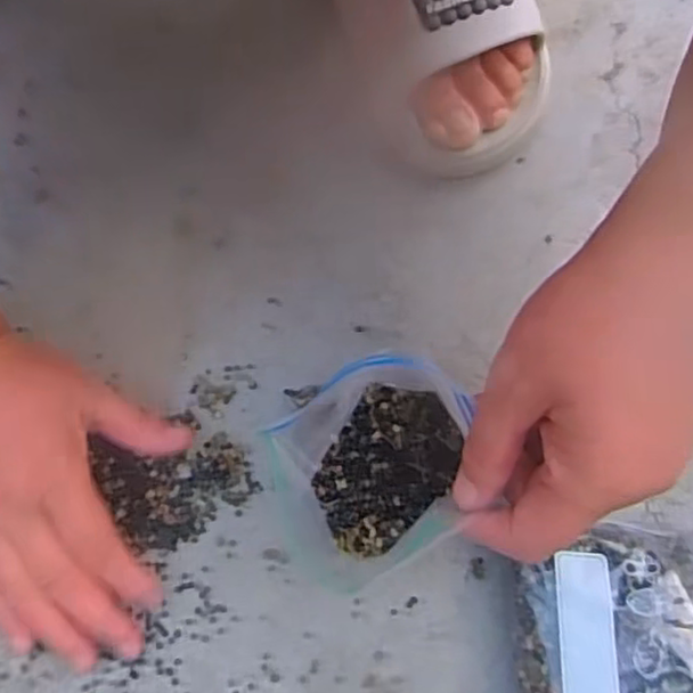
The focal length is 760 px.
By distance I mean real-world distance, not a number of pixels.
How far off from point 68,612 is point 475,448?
22.3 centimetres

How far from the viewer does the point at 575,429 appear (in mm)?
268

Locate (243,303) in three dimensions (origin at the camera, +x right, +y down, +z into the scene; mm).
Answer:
(-62, -27, 455)

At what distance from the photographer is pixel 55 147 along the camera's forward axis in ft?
1.594

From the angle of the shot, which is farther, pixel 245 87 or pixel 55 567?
pixel 245 87

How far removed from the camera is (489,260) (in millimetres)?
457

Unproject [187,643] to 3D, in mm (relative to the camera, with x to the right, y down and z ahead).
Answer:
(-83, 153, 407)

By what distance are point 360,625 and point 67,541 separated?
0.510 ft

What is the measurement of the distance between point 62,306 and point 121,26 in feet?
0.700

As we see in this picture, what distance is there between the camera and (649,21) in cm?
50.3

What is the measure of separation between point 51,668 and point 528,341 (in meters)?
0.301

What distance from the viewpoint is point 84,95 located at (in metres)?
0.503

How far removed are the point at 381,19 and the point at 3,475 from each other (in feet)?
1.095

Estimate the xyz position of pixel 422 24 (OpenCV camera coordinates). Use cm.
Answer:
(4.5, -19.0, 43.7)

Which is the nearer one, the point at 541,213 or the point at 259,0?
the point at 541,213

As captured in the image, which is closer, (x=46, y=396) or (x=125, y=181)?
(x=46, y=396)

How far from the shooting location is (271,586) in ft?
1.361

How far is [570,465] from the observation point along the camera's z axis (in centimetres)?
27.1

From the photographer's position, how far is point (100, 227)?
47.1cm

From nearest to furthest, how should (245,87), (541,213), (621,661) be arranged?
(621,661) → (541,213) → (245,87)

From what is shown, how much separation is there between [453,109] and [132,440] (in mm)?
268

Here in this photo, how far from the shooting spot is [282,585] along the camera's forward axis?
41.5 centimetres

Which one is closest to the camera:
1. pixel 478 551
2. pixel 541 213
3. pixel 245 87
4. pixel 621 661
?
pixel 621 661
